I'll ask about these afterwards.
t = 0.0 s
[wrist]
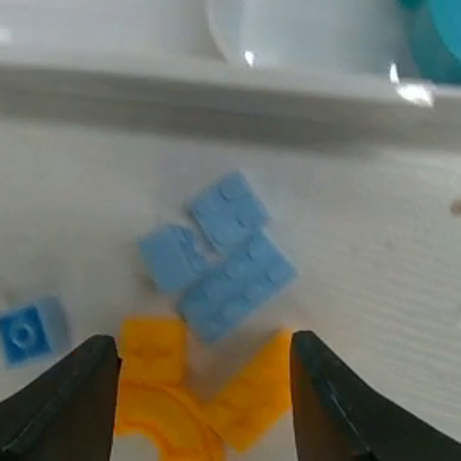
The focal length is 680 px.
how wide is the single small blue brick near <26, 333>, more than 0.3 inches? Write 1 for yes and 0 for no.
1
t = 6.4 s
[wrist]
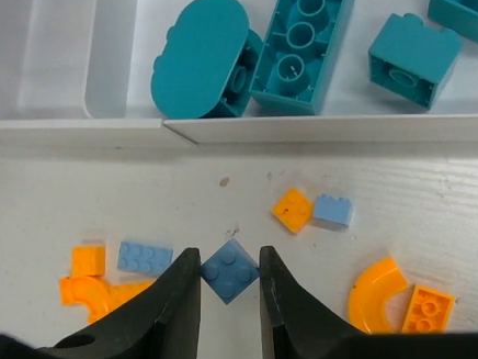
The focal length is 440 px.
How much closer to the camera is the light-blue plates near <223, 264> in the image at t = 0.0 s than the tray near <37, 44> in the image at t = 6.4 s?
3.9 inches.
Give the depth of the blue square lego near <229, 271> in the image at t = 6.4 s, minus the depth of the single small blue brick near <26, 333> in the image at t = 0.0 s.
-1.3 inches.
